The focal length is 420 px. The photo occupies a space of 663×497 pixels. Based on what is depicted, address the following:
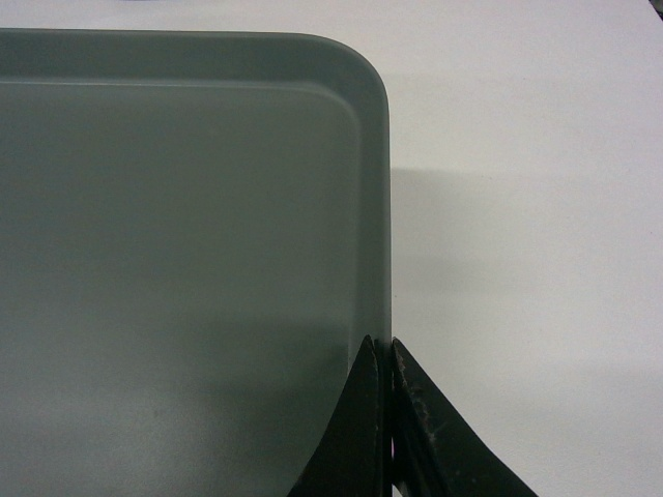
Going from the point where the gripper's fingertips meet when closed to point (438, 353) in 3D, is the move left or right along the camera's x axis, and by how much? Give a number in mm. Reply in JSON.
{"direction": "right", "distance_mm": 37}

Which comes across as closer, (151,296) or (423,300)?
(151,296)

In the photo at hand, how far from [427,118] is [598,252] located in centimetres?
12.7

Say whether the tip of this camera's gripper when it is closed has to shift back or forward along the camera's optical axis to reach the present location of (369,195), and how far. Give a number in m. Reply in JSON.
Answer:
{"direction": "forward", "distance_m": 0.029}

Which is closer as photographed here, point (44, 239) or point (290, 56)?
point (44, 239)

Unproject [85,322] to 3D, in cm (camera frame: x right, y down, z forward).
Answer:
(-6.9, 1.8, 11.2)

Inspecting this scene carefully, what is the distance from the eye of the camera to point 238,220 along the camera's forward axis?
0.423ft

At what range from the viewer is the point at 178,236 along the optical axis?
4.95 inches

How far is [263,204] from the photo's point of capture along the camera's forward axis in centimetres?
13.2

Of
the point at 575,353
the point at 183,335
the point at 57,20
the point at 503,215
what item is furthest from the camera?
the point at 57,20

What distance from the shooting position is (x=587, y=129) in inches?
10.21

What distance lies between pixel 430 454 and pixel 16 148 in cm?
16.6

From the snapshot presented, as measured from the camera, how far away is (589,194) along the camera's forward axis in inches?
9.20

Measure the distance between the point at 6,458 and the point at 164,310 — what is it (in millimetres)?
48

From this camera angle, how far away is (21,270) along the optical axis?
12.0 cm

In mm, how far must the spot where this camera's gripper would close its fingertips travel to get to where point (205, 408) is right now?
45

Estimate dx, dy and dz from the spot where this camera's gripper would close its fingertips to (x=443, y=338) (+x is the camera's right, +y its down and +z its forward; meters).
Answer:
(0.040, 0.015, 0.091)

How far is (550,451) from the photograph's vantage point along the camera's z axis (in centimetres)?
16.8

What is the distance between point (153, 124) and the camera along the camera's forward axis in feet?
0.49

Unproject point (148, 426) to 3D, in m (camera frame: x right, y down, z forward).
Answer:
(-0.046, 0.041, 0.100)

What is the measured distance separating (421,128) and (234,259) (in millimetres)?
180

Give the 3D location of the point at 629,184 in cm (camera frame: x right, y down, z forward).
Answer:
(16.8, -4.2, 23.6)

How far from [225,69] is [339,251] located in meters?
0.09

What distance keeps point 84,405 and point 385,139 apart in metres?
0.11

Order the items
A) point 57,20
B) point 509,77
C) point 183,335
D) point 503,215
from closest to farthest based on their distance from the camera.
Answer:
point 183,335
point 503,215
point 509,77
point 57,20

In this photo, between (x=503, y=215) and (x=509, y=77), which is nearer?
(x=503, y=215)

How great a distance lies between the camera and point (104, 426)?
100 millimetres
